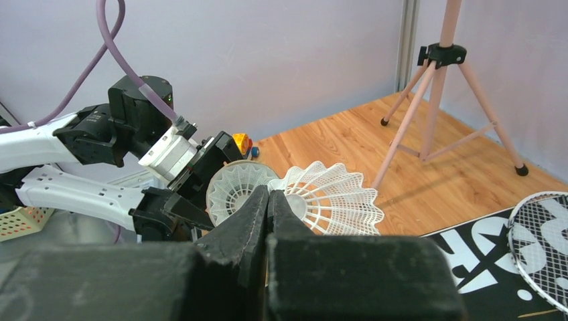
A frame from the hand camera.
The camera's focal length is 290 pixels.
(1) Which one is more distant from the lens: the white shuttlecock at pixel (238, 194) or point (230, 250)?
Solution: the white shuttlecock at pixel (238, 194)
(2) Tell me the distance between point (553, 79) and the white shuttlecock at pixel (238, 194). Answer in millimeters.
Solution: 651 mm
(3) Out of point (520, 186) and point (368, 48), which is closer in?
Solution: point (520, 186)
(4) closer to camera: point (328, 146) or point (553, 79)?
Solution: point (553, 79)
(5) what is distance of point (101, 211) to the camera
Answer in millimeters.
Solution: 487 mm
